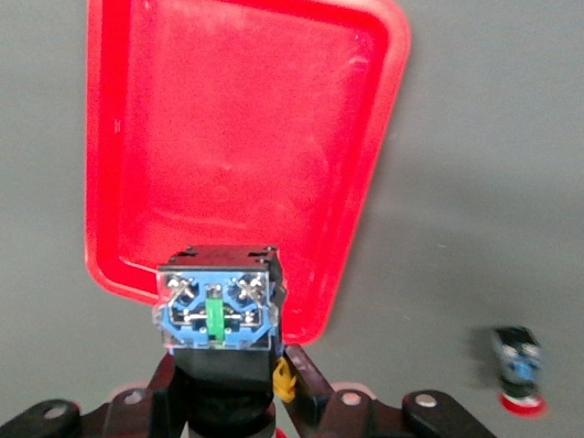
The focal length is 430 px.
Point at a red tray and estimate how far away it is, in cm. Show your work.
Location: (244, 84)
Endpoints: (87, 103), (371, 177)
Size in the image = sqrt((371 - 87)^2 + (177 - 103)^2) = 293 px
Real size ≈ 26.5 cm
Distance from the camera = focal length * real size / size in the image = 430 * 26.5 / 293 = 38.9 cm
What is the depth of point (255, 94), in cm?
38.1
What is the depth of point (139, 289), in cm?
46.2
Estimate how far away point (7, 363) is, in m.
0.593
